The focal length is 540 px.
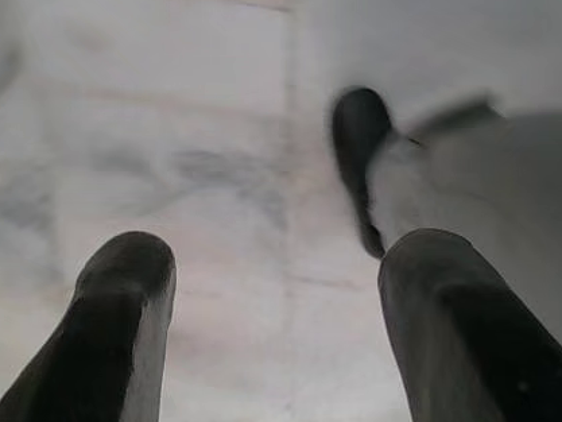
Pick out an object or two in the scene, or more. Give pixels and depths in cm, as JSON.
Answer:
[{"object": "floor", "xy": [183, 115], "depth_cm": 58.9}]

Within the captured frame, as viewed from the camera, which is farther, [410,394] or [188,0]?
[188,0]

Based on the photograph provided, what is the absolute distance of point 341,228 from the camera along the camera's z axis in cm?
60.7

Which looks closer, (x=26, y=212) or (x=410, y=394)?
(x=410, y=394)

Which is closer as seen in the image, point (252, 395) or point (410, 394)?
point (410, 394)

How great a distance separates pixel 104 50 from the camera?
1.900 ft

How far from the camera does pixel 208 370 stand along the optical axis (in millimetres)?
639

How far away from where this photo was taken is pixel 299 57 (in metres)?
0.58

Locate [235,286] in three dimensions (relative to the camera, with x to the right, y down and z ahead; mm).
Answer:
(-54, 87, 621)

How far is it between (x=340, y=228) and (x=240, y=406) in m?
0.25

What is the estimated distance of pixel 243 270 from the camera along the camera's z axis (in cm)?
61.7

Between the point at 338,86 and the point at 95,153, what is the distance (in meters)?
0.28

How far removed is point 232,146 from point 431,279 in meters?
0.52

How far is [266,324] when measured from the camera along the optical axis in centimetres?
62.7

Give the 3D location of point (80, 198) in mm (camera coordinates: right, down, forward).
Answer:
(-230, -14, 606)

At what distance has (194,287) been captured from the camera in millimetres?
621

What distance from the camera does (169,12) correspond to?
22.53 inches

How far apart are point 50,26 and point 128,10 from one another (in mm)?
89
